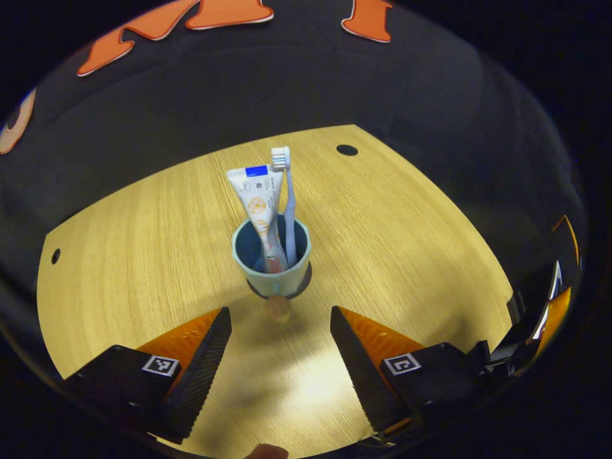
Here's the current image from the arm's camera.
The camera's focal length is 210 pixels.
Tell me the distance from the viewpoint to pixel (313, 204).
Estimated at 36.0 centimetres.
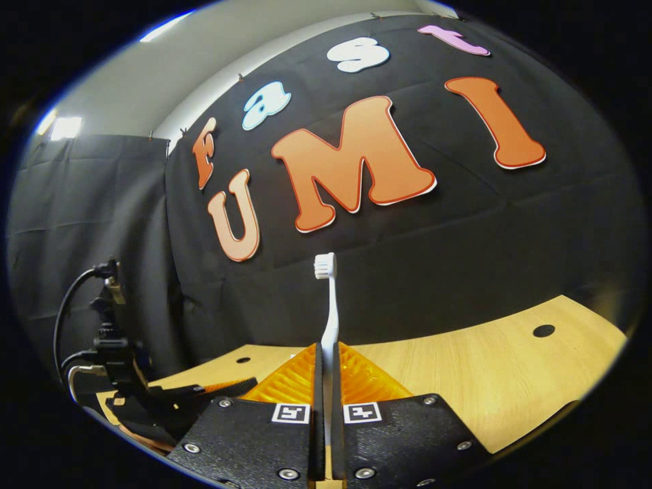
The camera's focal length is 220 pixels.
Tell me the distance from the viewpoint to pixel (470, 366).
Estimated at 23.8 centimetres.
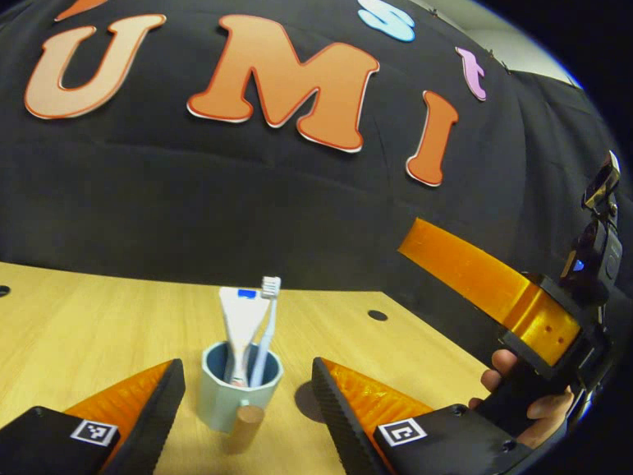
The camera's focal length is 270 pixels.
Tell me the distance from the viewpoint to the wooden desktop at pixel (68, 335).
Estimated at 23.5 centimetres.
